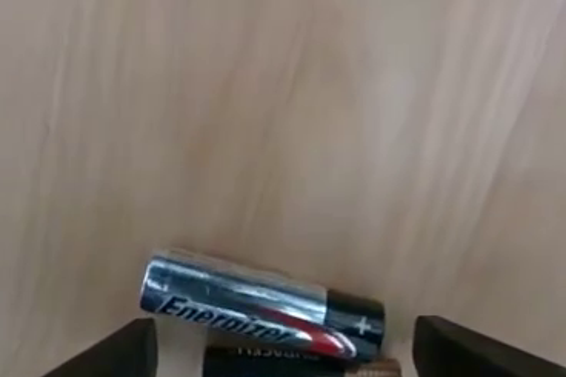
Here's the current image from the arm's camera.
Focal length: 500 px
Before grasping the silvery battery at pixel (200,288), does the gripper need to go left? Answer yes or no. Yes
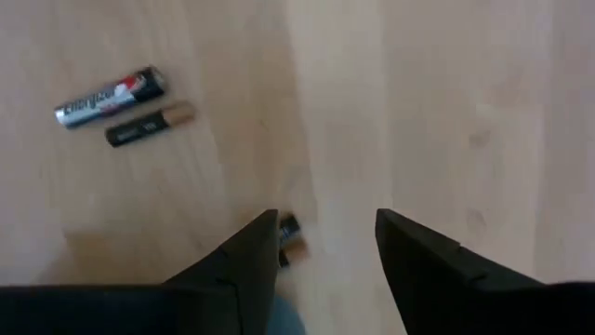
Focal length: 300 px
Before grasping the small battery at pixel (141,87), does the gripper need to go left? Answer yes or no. Yes
